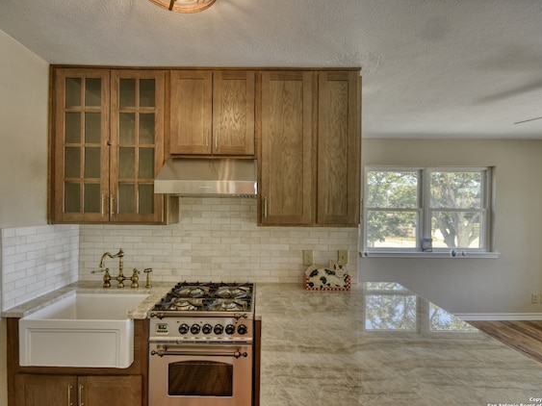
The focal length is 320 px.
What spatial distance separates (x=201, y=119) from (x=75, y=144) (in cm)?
86

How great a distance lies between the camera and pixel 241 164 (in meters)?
2.10

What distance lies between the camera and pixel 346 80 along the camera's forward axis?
7.08 ft

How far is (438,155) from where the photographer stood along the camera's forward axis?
4.45m

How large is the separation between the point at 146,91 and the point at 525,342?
15.8 feet

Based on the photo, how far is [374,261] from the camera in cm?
447

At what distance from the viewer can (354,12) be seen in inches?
59.0

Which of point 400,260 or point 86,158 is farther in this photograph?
point 400,260

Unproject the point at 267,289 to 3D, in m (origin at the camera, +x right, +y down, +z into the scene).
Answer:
(-0.03, 0.64, 2.38)

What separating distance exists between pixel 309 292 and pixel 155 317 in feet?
3.47

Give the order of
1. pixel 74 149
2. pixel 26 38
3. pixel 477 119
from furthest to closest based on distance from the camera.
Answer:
pixel 477 119 → pixel 74 149 → pixel 26 38

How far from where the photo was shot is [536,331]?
4.19 meters

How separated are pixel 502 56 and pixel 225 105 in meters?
1.71

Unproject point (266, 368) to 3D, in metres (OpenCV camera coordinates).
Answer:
(-0.02, 0.63, 1.21)

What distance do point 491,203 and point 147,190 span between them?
14.9ft

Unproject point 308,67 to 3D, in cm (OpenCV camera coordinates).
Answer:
(25, -90, 213)

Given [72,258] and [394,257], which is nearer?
[72,258]

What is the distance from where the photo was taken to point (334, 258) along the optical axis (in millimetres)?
2552

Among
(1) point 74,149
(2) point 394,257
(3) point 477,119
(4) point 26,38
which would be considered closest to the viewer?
(4) point 26,38

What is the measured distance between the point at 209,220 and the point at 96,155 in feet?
3.03

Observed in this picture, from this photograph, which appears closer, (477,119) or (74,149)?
(74,149)

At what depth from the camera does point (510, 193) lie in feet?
14.8

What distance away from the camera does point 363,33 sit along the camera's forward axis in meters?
1.69
